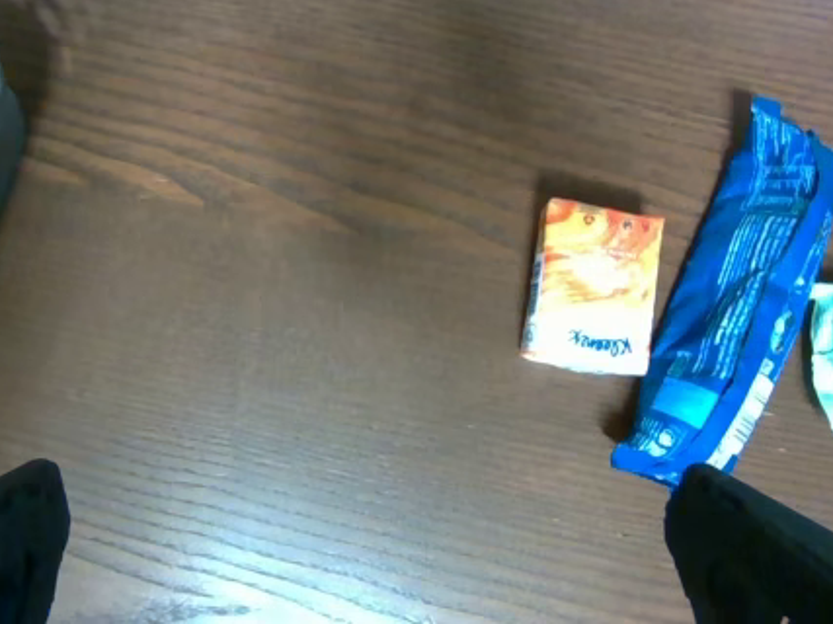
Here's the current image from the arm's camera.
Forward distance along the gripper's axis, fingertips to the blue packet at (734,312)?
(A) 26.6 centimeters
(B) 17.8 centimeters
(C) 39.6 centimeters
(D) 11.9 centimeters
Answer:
(B)
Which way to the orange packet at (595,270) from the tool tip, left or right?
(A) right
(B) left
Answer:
(A)
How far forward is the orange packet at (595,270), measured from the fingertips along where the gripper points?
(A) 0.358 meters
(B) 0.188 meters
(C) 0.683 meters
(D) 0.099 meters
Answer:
(B)
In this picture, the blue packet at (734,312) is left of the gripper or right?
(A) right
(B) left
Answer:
(A)
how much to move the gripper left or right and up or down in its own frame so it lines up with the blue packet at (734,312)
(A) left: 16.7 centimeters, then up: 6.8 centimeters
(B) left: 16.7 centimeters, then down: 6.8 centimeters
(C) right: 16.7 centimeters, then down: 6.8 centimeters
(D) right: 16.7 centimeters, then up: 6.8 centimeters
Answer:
(C)
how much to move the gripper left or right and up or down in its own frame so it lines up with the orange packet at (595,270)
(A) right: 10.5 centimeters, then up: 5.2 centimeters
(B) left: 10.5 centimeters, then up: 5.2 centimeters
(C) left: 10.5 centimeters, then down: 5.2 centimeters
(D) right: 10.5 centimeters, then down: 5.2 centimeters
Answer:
(D)
